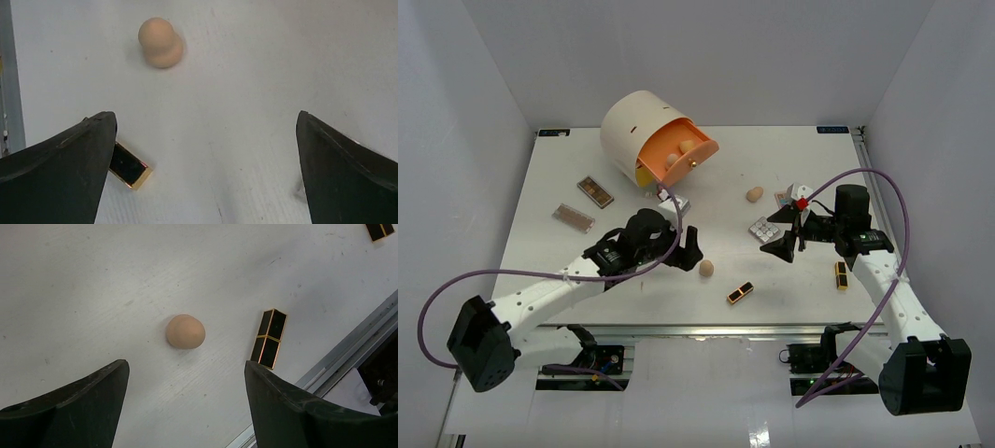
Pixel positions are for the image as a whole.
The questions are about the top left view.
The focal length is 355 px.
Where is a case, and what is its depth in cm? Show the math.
Pixel: (129, 169)
Edges: (118, 177), (135, 156)
Size in the image = sqrt((135 - 118)^2 + (177 - 156)^2) = 27 px
Actual size ≈ 2.2 cm
Distance = focal length * actual size / size in the image = 355 * 2.2 / 27 = 28.9 cm
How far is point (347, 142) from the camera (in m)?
0.111
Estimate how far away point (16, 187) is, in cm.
7.8
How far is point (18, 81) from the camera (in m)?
0.352
